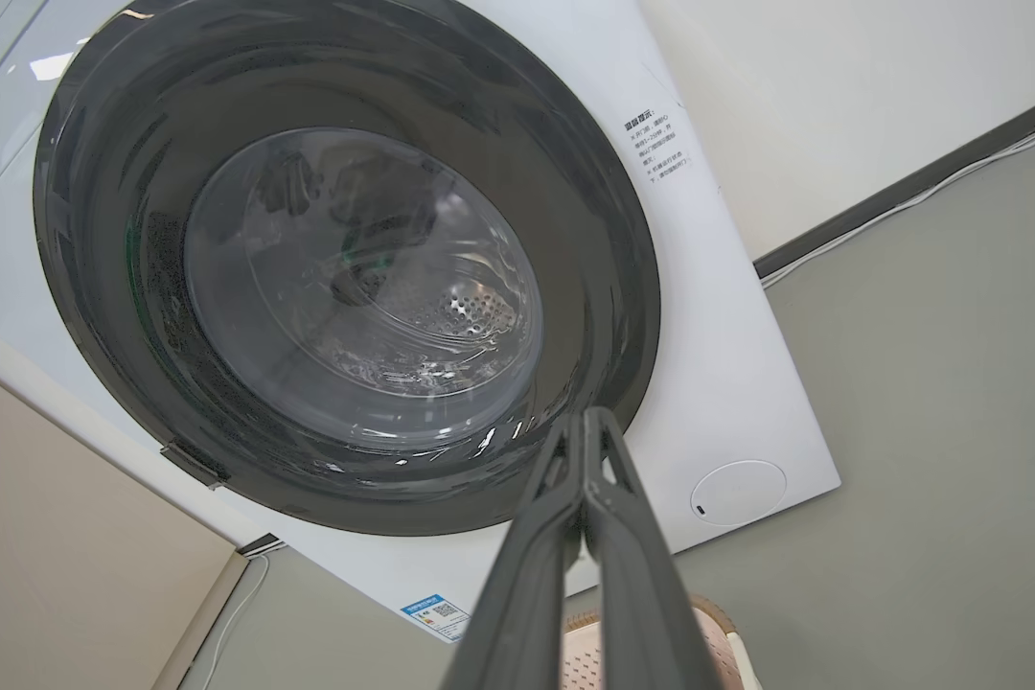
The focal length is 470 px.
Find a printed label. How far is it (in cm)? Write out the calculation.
Position in the image: (652, 135)
Edge pixels: (641, 113), (671, 173)
Size in pixels = √((671 - 641)² + (173 - 113)²) = 67 px
Actual size ≈ 4.7 cm
Distance = focal length × actual size / size in pixels = 470 × 4.7 / 67 = 33.0 cm
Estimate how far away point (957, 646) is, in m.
0.395
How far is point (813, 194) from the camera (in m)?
0.990
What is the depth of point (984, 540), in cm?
44.2
